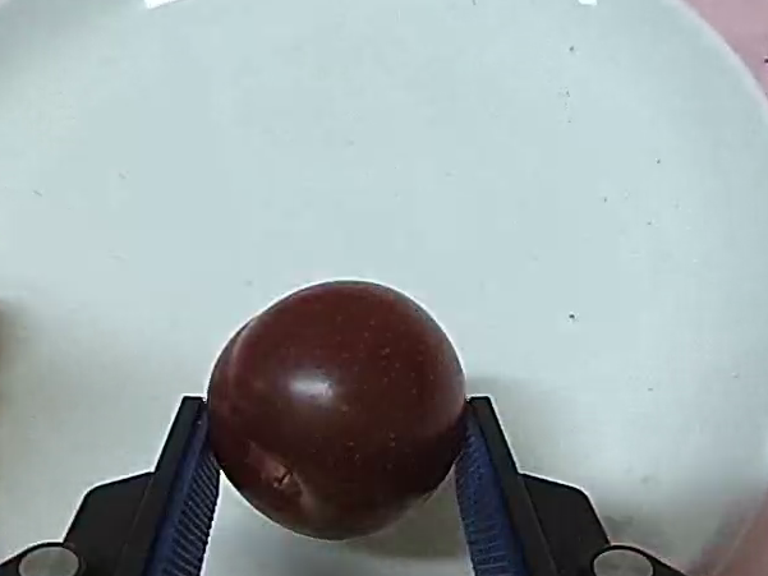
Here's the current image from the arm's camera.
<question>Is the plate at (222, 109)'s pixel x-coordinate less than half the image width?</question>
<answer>yes</answer>
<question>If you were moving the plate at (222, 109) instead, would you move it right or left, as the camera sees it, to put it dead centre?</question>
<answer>right</answer>
